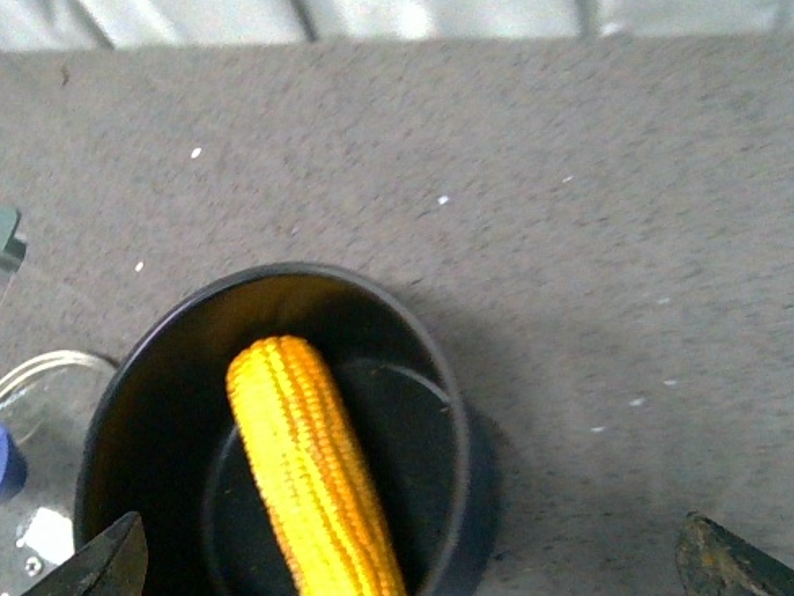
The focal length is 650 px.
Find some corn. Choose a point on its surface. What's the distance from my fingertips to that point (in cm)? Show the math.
Where the fingertips would meet: at (395, 529), depth ≈ 10.0 cm
Corn: at (308, 466), depth ≈ 28.1 cm
Forward = object depth - fingertip depth = 28.1 - 10.0 = 18.1 cm
Right of the fingertips ≈ -2.3 cm
Down from the fingertips ≈ 1.3 cm
Distance = √(forward² + right² + down²) = √(18.1² + (-2.3)² + 1.3²) = 18.3 cm
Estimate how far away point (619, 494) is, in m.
0.27
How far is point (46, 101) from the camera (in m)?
0.57
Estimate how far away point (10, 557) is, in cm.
40.2
